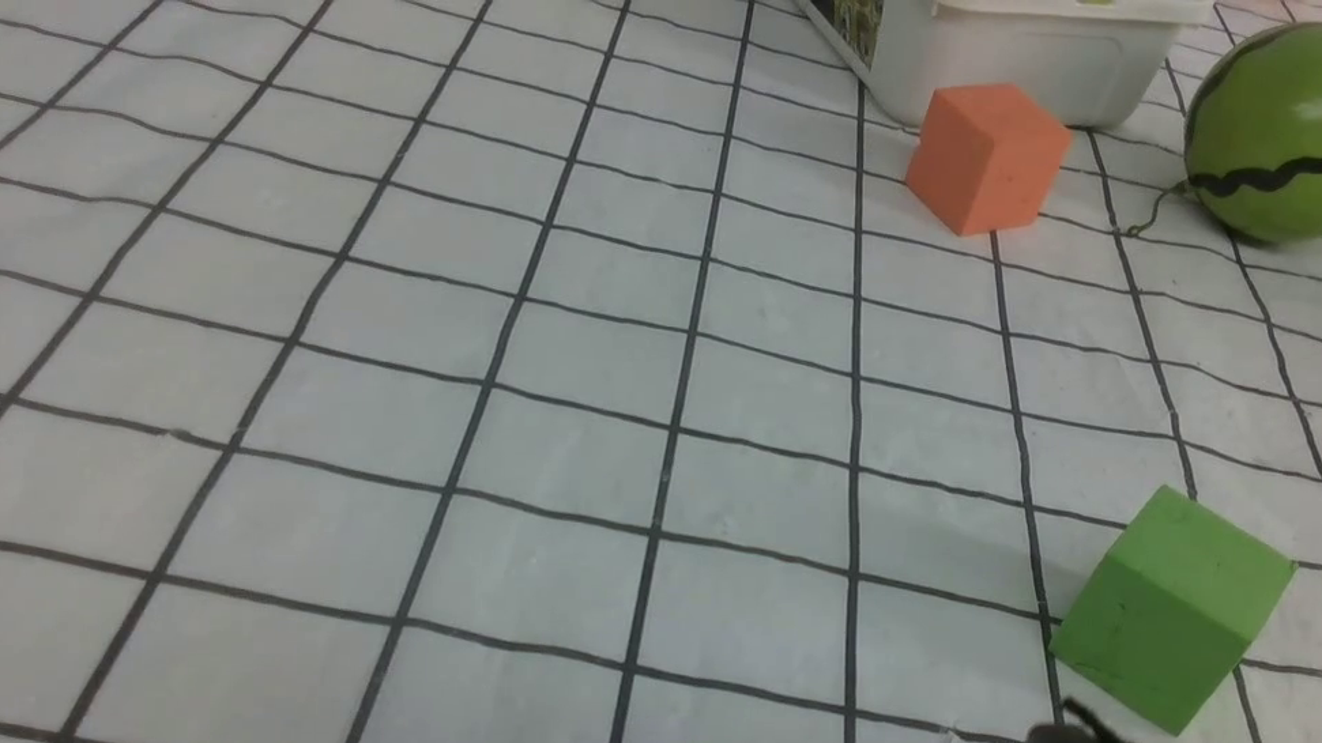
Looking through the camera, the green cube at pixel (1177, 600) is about 0.26 m away.
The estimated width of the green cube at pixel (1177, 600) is 0.03 m.
